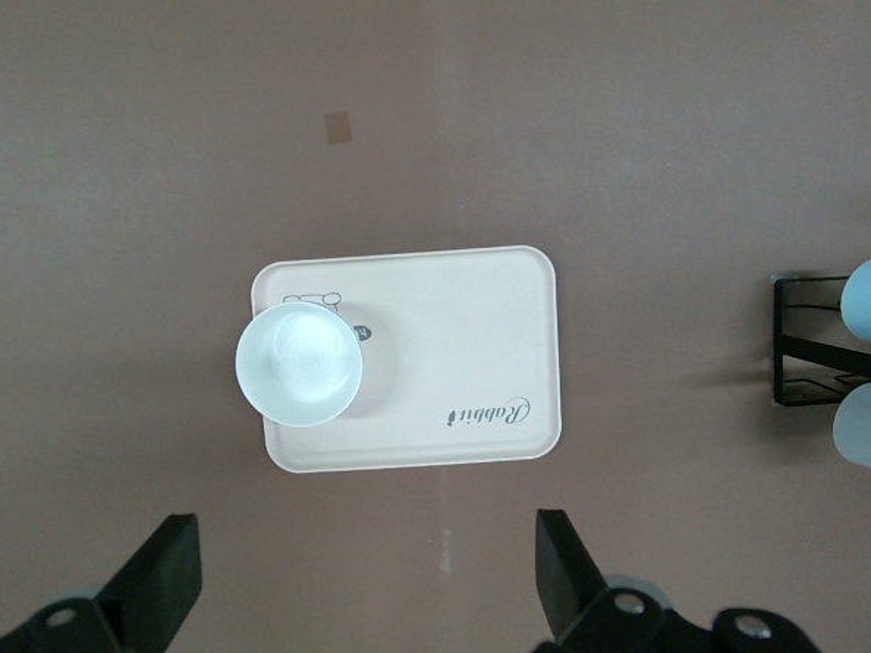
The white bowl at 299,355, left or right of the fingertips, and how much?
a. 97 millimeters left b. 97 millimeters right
a.
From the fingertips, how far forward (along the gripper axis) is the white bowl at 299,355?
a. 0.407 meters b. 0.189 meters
a.
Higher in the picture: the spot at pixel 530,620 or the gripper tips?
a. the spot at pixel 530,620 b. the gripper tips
b.
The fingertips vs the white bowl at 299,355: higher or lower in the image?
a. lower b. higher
a.
